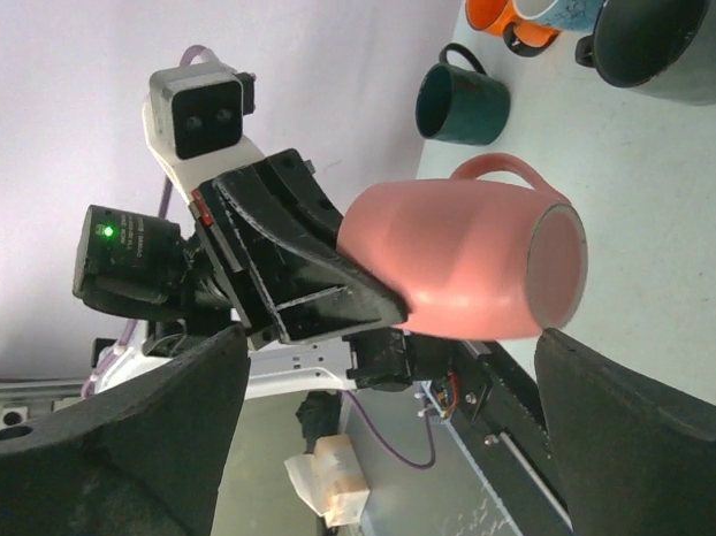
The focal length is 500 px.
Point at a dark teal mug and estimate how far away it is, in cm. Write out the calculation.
Position in the image: (462, 100)
Opposite edges: (420, 86), (509, 104)
Size in the image = √((509 - 420)² + (104 - 86)²) = 91 px
Real size ≈ 11.0 cm
Distance = focal length · real size / size in the image = 500 · 11.0 / 91 = 60.4 cm
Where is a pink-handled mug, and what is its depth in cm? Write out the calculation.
Position in the image: (472, 242)
Opposite edges: (382, 281), (581, 224)
Size in the image = √((581 - 382)² + (281 - 224)²) = 207 px
Real size ≈ 9.2 cm
Distance = focal length · real size / size in the image = 500 · 9.2 / 207 = 22.2 cm
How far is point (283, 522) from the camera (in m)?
1.15
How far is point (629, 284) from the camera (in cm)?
43.6
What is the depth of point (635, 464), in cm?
8.5
